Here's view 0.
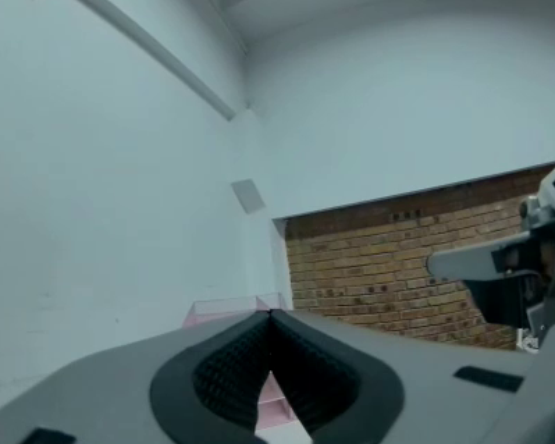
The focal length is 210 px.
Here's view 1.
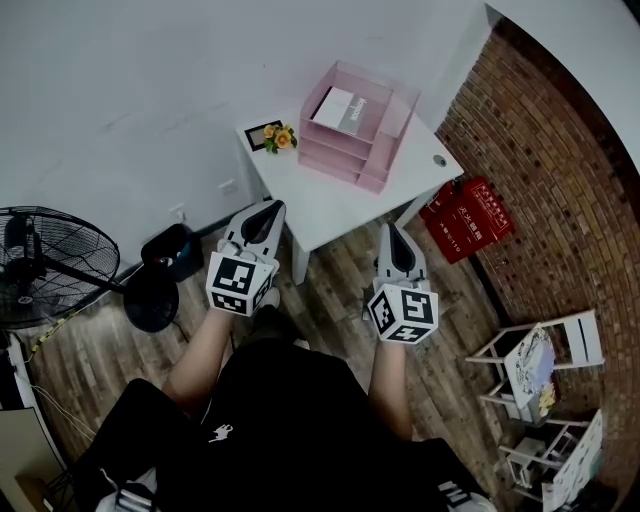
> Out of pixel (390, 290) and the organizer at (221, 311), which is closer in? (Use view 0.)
the organizer at (221, 311)
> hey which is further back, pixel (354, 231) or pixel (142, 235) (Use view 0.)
pixel (354, 231)
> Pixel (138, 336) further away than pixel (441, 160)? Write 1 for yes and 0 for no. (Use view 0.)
0
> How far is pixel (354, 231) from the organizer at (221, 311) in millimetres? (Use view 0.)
around 876 mm
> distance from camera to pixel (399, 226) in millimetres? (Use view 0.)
around 1114 mm
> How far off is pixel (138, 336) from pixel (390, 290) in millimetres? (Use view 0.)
around 1207 mm
